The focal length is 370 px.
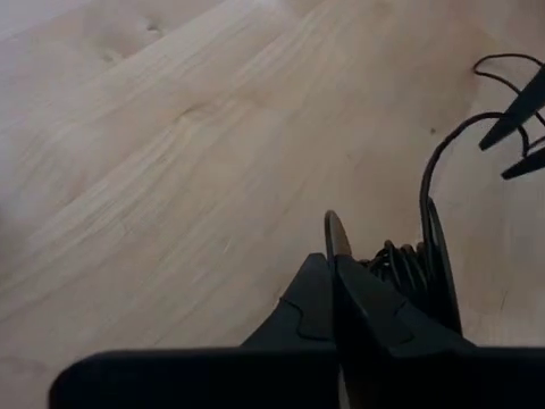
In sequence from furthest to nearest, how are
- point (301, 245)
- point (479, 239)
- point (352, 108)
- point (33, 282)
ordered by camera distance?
1. point (352, 108)
2. point (479, 239)
3. point (301, 245)
4. point (33, 282)

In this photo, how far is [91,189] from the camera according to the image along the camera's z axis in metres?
0.156

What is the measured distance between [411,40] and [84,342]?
27.2 cm

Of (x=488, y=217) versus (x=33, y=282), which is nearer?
(x=33, y=282)

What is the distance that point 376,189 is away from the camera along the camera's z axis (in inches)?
7.36

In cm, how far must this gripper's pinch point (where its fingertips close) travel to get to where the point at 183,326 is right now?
6.3

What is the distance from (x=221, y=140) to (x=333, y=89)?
0.080 m

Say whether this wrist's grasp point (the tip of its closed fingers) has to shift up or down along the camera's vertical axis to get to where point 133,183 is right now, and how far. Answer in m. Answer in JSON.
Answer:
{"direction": "up", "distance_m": 0.029}

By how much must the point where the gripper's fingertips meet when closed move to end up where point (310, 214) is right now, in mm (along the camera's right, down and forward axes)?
(-1, -15, 63)

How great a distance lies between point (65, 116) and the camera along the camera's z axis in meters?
0.170

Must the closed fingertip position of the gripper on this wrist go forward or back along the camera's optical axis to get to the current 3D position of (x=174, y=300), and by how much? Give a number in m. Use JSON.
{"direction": "forward", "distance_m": 0.032}

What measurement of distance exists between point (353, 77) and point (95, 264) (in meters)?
0.177

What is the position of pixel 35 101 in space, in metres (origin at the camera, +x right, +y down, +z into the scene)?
(-0.105, -0.046, 0.171)

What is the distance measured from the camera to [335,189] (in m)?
0.181

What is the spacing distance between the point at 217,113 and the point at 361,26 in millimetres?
139

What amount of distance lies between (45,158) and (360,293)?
0.470 ft

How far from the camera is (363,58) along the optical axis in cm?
24.0

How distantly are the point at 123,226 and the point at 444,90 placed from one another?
218 mm

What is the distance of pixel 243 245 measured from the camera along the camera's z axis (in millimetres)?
157

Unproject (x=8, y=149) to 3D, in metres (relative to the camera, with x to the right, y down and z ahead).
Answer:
(-0.107, -0.022, 0.157)

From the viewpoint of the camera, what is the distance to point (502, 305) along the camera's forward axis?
0.551ft

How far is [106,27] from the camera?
0.203 m

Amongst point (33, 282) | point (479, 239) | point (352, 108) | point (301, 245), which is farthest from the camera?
point (352, 108)

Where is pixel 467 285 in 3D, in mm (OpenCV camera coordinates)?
(94, 39, 169)

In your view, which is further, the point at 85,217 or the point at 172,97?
the point at 172,97

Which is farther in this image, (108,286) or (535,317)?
(535,317)

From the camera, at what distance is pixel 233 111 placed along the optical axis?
192 mm
